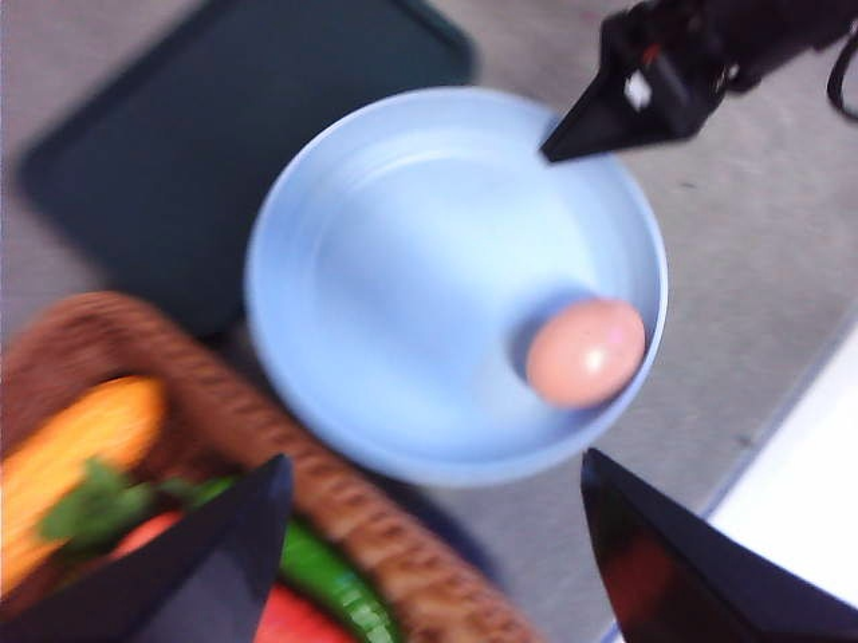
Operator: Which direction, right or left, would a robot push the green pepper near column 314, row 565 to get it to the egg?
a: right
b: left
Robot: a
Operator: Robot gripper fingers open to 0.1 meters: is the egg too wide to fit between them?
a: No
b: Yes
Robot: a
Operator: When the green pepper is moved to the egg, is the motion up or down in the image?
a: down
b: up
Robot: b
